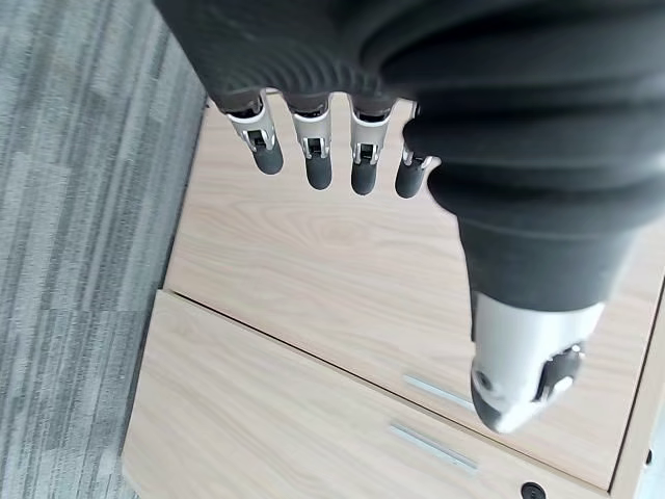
**Does the spot at (644, 445) appear closer to the camera than the spot at (105, 228) in this picture?**
yes

**Am I right that the spot at (352, 182) is closer to the camera than the spot at (417, 80), or not?**
no

**How much is the distance from the spot at (447, 27) to the spot at (352, 182), in meters? Use a full sentence.**
distance from the spot at (447, 27) to the spot at (352, 182) is roughly 0.131 m

**I want the depth gap: how far behind the spot at (447, 27) is the spot at (55, 185), in meters? Use a full sentence.**
From the camera, the spot at (55, 185) is more distant than the spot at (447, 27) by 0.499 m.

**Could you estimate how far the spot at (129, 392) is from the camera, in meters? Use a full sentence.**
From where the picture was taken, the spot at (129, 392) is about 0.732 m away.

**For the log: distance between the spot at (55, 185) and the spot at (417, 80), in meters? Use a full sentence.**
Taking depth into account, the spot at (55, 185) and the spot at (417, 80) are 0.703 m apart.

**What distance separates the spot at (129, 392) from the spot at (644, 445), in meters? Use a full sentence.**
Between the spot at (129, 392) and the spot at (644, 445), the distance is 0.875 m.

